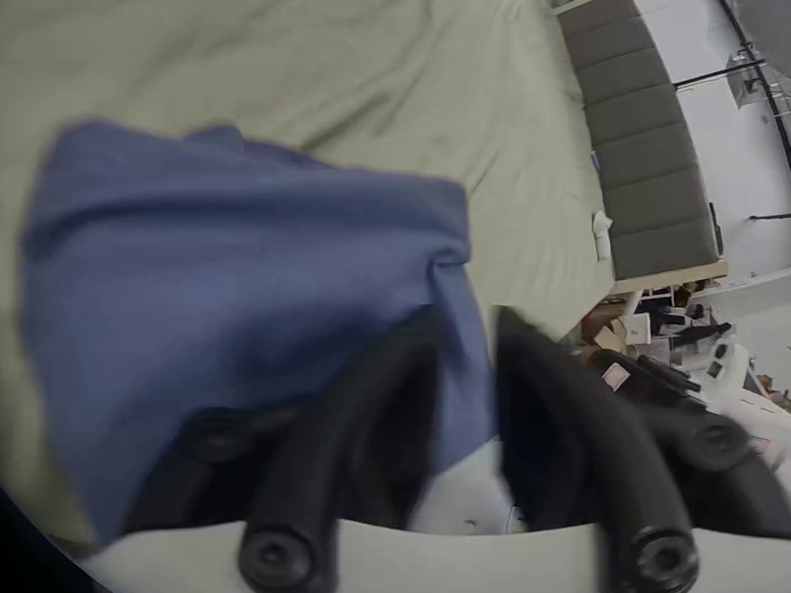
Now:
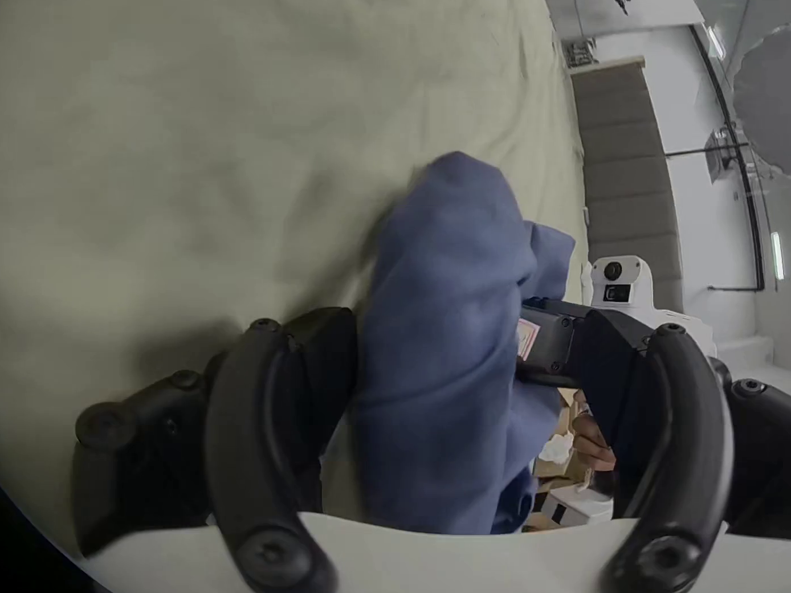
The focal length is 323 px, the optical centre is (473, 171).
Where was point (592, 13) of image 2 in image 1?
out of view
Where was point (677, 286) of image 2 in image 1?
[705, 224]
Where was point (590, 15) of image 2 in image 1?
out of view
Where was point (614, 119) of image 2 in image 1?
[610, 53]
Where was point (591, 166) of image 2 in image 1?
[593, 107]
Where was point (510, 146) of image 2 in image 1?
[389, 99]
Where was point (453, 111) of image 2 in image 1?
[234, 81]
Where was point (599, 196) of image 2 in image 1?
[606, 138]
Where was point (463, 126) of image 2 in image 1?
[256, 93]
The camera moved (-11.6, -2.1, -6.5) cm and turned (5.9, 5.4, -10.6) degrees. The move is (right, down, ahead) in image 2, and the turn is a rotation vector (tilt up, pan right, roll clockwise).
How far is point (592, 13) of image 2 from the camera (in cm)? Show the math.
In image 1: out of view, so can't triangulate
Depth by eye ≈ 289.3 cm
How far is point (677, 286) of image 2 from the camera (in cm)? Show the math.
In image 1: (705, 224)
Lens distortion: too large to triangulate
Depth by eye ≈ 95.2 cm
